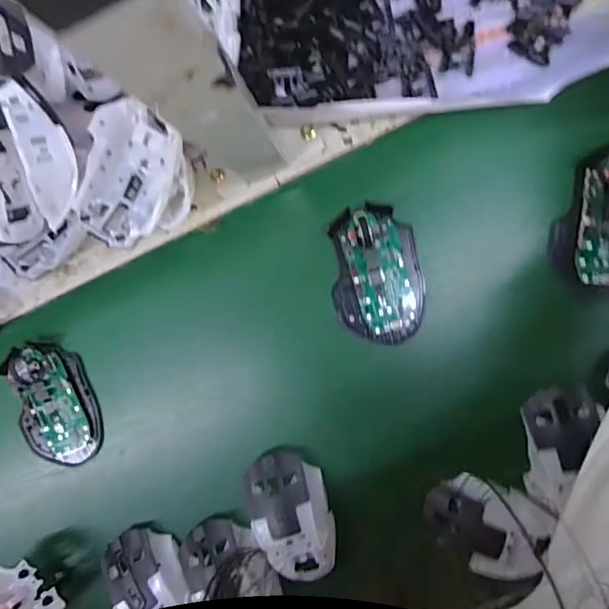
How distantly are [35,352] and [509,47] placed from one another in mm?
469

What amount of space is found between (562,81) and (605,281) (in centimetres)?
15.9

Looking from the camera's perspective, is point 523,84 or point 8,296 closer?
point 523,84

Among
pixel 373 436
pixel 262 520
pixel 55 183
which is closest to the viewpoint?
pixel 55 183

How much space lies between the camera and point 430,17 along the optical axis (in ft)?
1.292

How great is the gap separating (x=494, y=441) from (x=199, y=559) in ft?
0.905

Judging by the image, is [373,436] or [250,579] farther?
[373,436]

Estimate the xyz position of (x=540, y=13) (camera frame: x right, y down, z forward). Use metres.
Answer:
(0.180, -0.222, 0.380)

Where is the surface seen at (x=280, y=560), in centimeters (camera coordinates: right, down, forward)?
(-2.0, 21.0, 40.8)

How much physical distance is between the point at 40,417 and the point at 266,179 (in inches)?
11.45

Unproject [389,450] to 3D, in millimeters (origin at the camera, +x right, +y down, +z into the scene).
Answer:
(83, 142, 484)

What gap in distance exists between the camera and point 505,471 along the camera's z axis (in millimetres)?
429

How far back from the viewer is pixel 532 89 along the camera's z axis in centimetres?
38.5

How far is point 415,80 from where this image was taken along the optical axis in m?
0.395

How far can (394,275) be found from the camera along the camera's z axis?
0.411m

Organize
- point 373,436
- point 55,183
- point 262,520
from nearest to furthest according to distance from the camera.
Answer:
point 55,183, point 262,520, point 373,436

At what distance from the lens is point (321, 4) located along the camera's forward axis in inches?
15.52

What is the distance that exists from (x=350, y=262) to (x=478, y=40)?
202 millimetres

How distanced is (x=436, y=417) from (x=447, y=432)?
0.66 inches

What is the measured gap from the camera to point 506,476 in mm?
427

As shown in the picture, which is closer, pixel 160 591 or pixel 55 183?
pixel 55 183

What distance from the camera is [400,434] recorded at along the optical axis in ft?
1.586

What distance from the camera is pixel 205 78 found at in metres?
0.206
